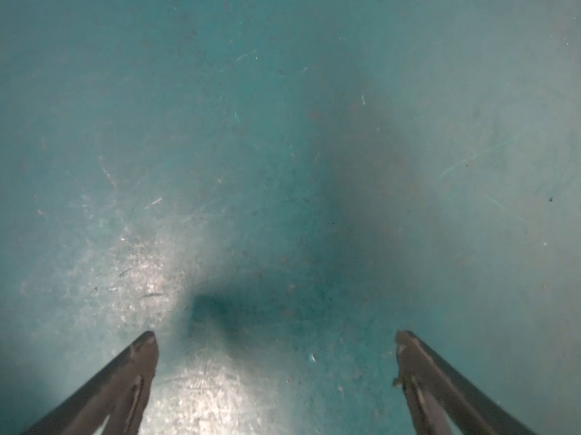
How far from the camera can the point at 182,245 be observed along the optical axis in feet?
0.390

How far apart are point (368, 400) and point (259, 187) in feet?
0.396

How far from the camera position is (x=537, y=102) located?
0.558ft

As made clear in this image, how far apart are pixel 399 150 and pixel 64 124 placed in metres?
0.177

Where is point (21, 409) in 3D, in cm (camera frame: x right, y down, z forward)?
(-11.8, 7.9, 10.1)

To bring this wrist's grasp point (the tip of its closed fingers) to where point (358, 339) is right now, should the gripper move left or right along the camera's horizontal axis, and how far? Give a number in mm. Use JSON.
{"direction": "right", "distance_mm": 42}

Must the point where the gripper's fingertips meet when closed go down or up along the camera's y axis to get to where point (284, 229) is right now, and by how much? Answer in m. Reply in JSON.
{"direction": "up", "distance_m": 0.043}

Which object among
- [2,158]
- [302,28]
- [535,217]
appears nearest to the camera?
[2,158]

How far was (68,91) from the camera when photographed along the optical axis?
0.365ft

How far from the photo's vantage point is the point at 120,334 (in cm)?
11.1

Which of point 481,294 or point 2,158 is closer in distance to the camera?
point 2,158

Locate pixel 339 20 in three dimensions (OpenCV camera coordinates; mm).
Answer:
(28, -109, 144)

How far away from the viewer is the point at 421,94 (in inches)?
6.00

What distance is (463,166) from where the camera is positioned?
0.155 metres

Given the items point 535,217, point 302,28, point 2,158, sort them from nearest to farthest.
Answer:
1. point 2,158
2. point 302,28
3. point 535,217

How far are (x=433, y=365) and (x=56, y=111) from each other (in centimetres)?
18.6

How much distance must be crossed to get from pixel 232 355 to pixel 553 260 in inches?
7.97

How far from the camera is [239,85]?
12.9 cm

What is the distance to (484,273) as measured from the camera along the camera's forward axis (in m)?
0.154

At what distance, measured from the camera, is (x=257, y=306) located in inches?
4.92

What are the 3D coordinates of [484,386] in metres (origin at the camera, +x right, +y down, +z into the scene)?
(0.110, 0.090, 0.149)

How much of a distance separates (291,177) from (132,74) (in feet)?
0.312

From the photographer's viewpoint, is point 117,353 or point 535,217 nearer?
point 117,353

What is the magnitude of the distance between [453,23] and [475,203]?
110 mm

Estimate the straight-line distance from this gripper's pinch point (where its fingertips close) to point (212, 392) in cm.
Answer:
5.0

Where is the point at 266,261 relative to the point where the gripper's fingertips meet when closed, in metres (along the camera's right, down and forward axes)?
(-0.006, -0.028, 0.032)
